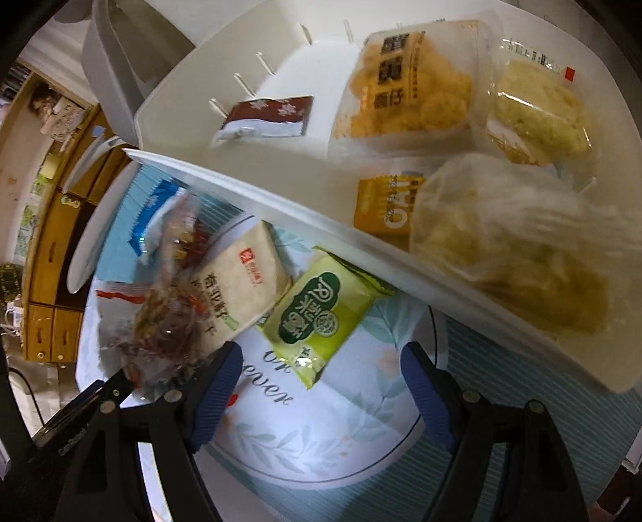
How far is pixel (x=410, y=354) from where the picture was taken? 9.9 cm.
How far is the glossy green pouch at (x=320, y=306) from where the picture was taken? 13.8 cm.
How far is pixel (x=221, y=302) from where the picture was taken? 16.0 cm.
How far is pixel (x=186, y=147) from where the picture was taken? 19.9 cm.
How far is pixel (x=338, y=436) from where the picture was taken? 13.0 cm.
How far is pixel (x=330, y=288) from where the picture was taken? 13.8 cm.
